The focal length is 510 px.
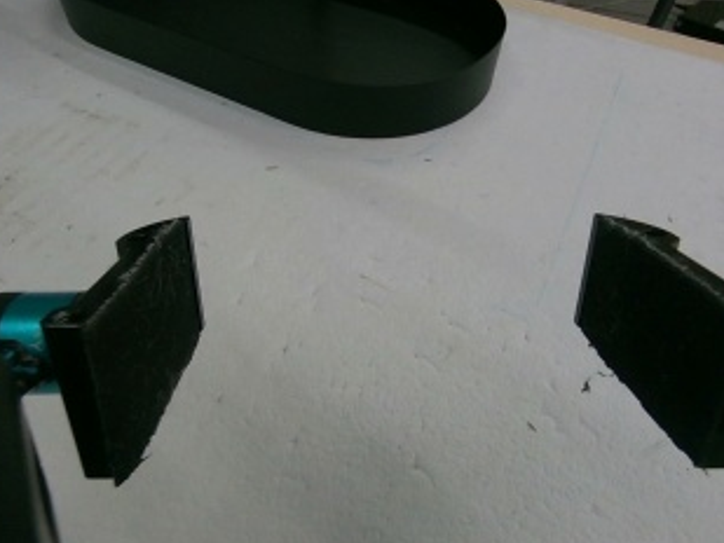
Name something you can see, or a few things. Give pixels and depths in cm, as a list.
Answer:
- tray (322, 64): 30.1 cm

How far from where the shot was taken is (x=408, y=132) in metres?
0.26

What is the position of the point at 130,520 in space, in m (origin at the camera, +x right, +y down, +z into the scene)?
(-0.065, 0.070, 0.140)

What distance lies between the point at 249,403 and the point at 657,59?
323mm

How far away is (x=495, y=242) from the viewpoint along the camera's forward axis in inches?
8.44

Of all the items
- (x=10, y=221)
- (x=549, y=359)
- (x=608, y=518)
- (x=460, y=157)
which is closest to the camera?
(x=608, y=518)

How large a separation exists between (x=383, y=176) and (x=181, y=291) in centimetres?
15.4

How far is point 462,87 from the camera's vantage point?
0.25m

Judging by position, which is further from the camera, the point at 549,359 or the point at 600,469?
the point at 549,359

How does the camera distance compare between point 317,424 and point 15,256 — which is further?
point 15,256

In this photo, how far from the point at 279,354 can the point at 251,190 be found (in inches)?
3.42

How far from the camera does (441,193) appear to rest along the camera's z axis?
232 mm

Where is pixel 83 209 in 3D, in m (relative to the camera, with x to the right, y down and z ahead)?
(-0.120, -0.027, 0.216)

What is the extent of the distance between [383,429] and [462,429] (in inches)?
0.99

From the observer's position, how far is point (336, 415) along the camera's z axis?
0.16 metres

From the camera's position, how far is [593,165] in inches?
9.88

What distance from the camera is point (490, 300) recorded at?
195mm

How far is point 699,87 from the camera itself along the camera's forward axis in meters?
0.30
